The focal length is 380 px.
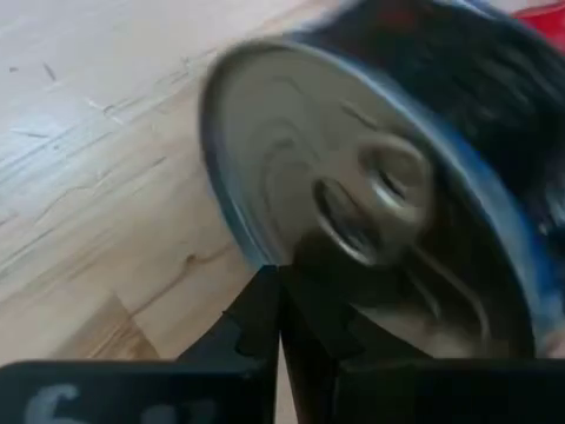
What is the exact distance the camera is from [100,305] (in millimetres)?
102

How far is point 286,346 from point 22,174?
8.2cm

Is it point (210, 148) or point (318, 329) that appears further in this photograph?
point (210, 148)

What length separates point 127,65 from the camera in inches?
4.24

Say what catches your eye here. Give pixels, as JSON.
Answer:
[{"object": "tin can", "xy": [386, 200]}]

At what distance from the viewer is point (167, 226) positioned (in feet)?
0.363

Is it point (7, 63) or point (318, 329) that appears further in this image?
point (7, 63)

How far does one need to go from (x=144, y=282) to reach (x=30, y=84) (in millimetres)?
62

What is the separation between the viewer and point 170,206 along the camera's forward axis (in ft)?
0.365

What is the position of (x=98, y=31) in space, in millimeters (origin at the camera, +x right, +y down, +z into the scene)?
(-53, -52, 105)

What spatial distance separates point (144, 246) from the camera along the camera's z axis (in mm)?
107

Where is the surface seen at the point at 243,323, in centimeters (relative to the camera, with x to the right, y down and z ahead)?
(-0.7, 2.0, 6.9)

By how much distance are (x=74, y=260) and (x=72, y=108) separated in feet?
0.138

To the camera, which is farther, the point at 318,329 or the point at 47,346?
the point at 47,346

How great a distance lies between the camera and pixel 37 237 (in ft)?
0.314

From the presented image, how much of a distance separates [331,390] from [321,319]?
0.044 ft

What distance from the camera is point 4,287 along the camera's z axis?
9.2 centimetres

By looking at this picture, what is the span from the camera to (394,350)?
62mm
